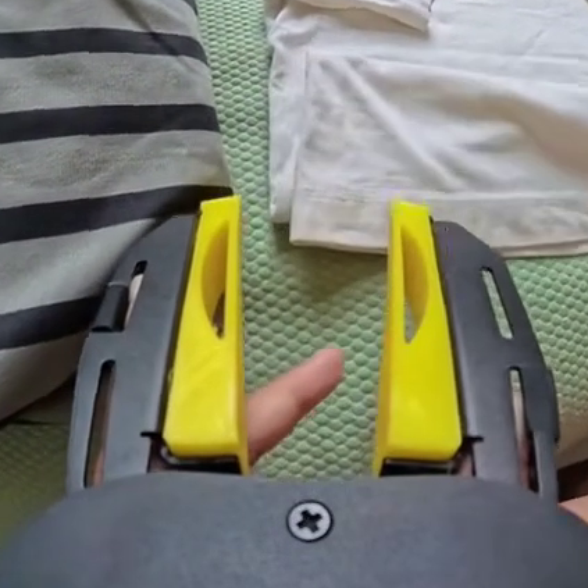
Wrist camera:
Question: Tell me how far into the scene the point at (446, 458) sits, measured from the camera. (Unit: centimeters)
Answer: 6.7 cm.

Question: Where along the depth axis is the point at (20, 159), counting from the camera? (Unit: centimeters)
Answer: 11.4 cm.

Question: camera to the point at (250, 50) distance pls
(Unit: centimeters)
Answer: 23.2 cm.

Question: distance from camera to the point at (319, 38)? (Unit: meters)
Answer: 0.233 m.

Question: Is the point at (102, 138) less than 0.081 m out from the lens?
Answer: No.

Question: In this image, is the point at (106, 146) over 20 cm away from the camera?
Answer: No.

